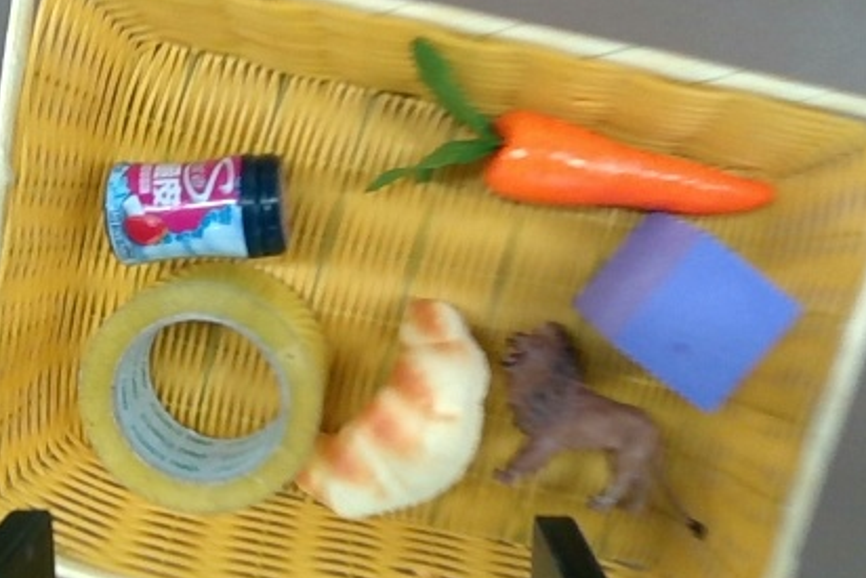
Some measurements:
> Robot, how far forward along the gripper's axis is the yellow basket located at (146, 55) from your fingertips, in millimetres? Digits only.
246
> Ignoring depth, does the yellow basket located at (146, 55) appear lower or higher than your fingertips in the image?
higher
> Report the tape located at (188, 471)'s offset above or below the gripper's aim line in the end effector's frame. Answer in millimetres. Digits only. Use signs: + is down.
76
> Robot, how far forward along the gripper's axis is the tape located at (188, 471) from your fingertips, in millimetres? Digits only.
213
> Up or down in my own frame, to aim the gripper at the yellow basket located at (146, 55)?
up
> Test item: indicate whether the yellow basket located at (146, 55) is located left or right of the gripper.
left
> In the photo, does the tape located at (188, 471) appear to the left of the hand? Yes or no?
yes
